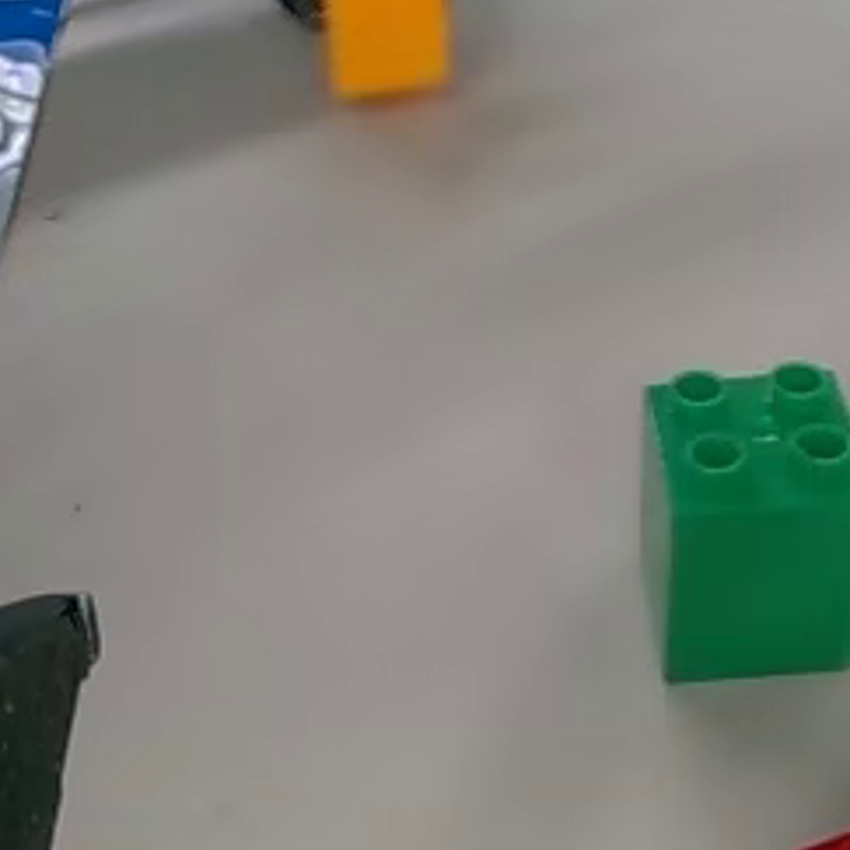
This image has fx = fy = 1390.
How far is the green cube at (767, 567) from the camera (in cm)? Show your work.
Physical span ≈ 4.7 cm
Edges: (751, 375), (776, 672)
Span in the image = √((776 - 751)² + (672 - 375)²) = 298 px
Depth = focal length · physical span / span in the image = 1390 · 4.7 / 298 = 21.9 cm
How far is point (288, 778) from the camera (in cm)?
21.2
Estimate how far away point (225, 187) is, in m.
0.362
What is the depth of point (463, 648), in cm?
23.1
